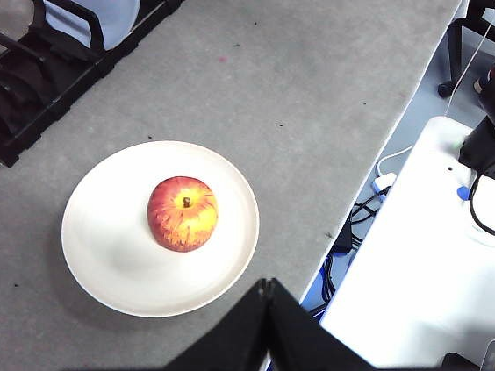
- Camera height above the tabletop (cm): 42
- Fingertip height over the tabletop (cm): 29
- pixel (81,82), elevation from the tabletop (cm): 2
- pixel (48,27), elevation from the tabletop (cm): 3
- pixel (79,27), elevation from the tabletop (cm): 4
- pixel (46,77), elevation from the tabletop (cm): 3
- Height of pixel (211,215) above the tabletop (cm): 3
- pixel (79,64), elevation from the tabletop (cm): 2
